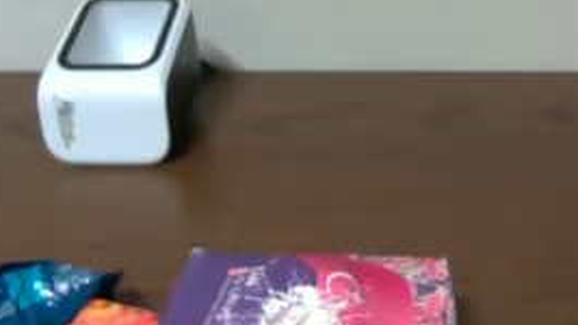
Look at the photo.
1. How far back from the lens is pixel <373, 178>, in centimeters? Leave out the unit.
45.9
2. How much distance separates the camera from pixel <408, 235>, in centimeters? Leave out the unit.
40.1
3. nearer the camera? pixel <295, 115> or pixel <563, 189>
pixel <563, 189>
